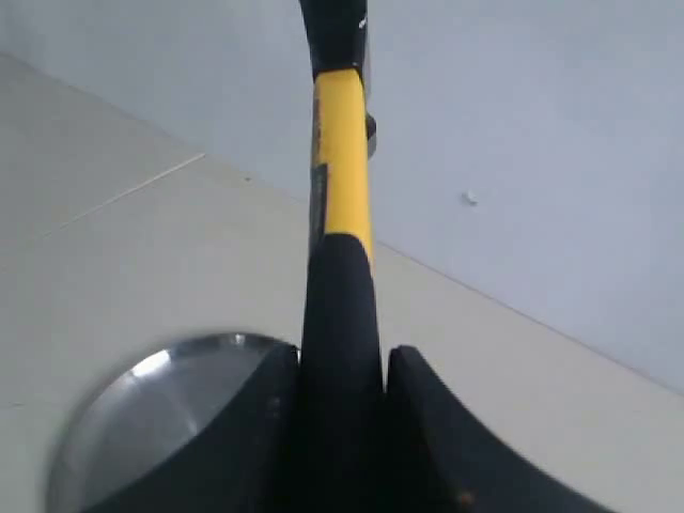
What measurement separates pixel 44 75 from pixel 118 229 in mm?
670

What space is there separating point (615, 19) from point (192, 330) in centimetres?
49.5

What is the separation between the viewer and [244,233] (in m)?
0.723

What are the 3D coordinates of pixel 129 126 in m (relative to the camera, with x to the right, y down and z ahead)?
(-0.394, -0.204, 0.993)

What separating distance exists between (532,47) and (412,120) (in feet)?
0.473

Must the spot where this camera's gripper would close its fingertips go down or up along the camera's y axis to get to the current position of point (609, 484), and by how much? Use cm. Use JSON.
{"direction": "down", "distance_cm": 17.4}

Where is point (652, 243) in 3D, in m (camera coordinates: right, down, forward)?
(0.251, 0.006, 0.428)

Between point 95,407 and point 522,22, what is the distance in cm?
51.5

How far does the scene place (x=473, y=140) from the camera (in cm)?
47.7

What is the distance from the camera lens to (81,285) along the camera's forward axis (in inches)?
26.48

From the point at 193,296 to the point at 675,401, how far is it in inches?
20.36

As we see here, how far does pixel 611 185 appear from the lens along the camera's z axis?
417 millimetres

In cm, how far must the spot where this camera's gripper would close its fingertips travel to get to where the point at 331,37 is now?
11.0

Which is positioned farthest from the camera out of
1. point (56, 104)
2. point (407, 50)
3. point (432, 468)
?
point (56, 104)

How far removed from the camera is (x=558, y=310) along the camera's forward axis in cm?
54.3

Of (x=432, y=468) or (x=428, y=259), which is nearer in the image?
(x=432, y=468)

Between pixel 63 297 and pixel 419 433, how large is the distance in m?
0.680

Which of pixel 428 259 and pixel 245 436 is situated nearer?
pixel 245 436

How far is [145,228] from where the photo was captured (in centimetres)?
75.2

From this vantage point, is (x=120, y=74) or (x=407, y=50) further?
(x=120, y=74)

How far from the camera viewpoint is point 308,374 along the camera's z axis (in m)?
0.103

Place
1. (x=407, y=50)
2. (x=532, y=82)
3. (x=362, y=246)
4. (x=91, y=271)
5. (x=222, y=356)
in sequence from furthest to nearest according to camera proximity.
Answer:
(x=91, y=271) → (x=222, y=356) → (x=407, y=50) → (x=532, y=82) → (x=362, y=246)

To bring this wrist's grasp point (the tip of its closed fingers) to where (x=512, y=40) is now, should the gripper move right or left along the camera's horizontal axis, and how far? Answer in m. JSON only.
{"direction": "right", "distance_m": 0.127}

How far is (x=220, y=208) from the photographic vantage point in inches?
30.32

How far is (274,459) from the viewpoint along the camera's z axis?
8.1 centimetres

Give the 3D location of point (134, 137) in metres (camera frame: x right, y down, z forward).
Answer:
(-0.373, -0.177, 0.959)

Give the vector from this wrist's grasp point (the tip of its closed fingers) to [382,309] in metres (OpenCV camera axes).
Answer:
(0.046, 0.051, 0.478)
